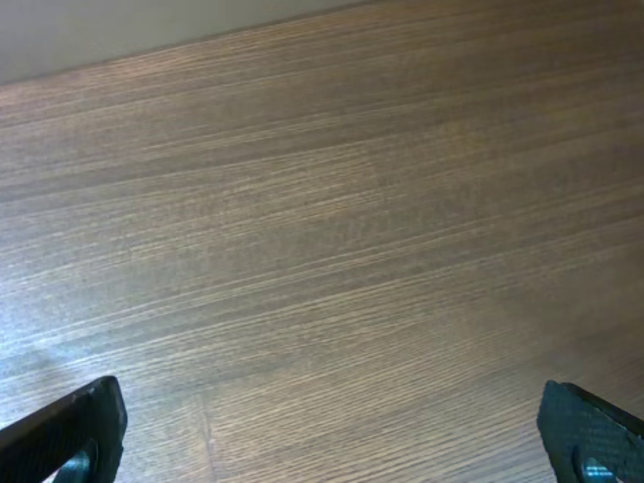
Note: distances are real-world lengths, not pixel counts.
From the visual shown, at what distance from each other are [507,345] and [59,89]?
0.416 metres

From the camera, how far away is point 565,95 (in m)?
0.384

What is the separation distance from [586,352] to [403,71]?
0.908 feet

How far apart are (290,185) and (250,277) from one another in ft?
0.262

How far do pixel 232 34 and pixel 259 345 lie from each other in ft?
0.908

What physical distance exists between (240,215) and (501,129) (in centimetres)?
23.4

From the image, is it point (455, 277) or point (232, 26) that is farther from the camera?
point (232, 26)

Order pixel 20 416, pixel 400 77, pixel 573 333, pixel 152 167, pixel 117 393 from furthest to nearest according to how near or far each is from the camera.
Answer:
pixel 400 77 > pixel 152 167 > pixel 573 333 > pixel 20 416 > pixel 117 393

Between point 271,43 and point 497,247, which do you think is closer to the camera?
point 497,247

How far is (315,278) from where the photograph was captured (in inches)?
12.90

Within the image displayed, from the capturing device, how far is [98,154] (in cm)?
35.6

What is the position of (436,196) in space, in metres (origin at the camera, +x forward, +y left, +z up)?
(0.350, -0.094, 0.037)

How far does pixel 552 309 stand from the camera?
0.323 m

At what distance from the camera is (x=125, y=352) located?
0.310m

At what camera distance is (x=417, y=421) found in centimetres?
29.7

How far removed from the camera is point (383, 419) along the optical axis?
298 mm

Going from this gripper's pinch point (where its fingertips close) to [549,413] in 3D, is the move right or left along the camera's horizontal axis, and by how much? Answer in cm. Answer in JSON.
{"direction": "right", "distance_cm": 4.4}

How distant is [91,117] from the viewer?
1.203 ft

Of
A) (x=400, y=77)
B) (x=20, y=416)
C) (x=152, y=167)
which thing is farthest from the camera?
(x=400, y=77)

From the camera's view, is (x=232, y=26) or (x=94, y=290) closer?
(x=94, y=290)

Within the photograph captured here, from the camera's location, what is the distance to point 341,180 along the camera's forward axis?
0.353 metres

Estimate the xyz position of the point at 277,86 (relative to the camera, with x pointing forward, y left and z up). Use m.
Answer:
(0.380, 0.038, 0.135)

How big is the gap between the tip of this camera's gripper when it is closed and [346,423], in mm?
221

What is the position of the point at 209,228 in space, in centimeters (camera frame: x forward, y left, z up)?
(33.9, 8.5, 1.0)

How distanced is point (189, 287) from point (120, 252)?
60 millimetres

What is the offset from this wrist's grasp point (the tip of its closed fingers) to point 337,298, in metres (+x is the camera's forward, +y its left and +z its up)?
(0.228, -0.007, -0.008)

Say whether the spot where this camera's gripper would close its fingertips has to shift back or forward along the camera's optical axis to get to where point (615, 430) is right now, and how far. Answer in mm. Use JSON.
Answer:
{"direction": "back", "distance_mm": 26}
